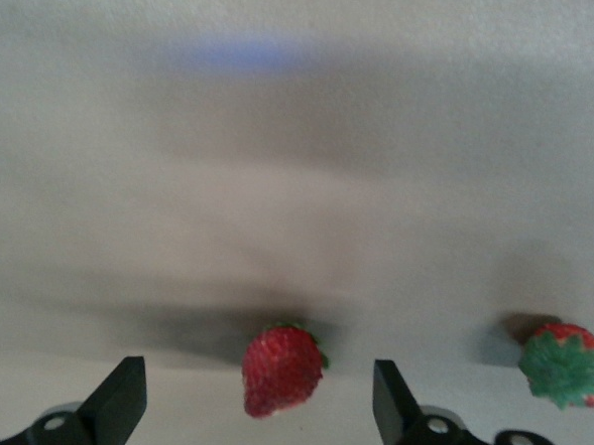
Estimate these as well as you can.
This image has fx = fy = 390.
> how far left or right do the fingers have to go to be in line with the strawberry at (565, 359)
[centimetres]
Maybe 11.6 cm right.
